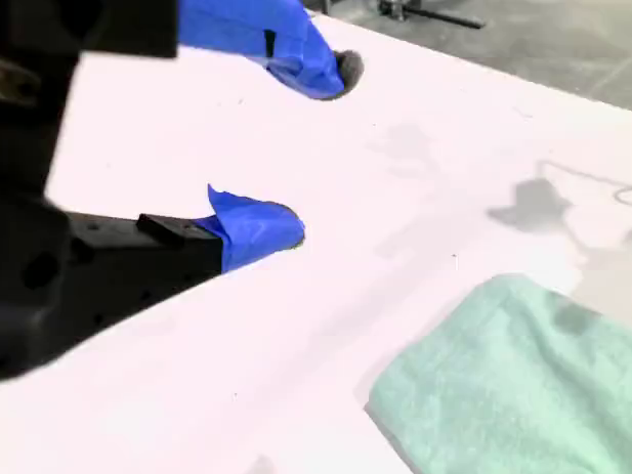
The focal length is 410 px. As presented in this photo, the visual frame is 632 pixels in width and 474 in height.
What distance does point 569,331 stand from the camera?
196 millimetres

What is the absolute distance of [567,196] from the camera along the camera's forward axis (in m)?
0.249

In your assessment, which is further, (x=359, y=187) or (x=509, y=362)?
(x=359, y=187)

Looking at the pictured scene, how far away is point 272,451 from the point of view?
0.205 m

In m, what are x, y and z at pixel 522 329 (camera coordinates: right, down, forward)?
(0.106, 0.047, 0.202)

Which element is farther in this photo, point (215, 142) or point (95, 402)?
point (215, 142)

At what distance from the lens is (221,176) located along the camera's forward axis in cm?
35.1

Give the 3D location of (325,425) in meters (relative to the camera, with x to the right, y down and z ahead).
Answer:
(0.005, 0.097, 0.206)

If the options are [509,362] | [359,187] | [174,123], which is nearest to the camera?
[509,362]

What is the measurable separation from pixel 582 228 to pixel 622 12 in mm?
1831

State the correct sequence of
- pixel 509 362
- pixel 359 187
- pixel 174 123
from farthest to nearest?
pixel 174 123 > pixel 359 187 > pixel 509 362

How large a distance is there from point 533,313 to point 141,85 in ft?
1.633

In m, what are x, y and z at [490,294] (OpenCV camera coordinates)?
(0.096, 0.032, 0.219)

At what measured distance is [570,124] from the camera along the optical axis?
0.284 meters

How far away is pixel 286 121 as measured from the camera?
14.83 inches

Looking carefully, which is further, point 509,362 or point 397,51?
point 397,51

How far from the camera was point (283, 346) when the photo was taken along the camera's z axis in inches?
9.43

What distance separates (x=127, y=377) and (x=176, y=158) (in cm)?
21.1

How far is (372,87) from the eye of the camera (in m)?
0.373

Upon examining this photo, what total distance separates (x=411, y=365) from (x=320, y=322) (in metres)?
0.065

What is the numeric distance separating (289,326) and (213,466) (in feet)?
0.277

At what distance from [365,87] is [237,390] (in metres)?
0.285

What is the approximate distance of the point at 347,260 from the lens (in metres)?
0.265
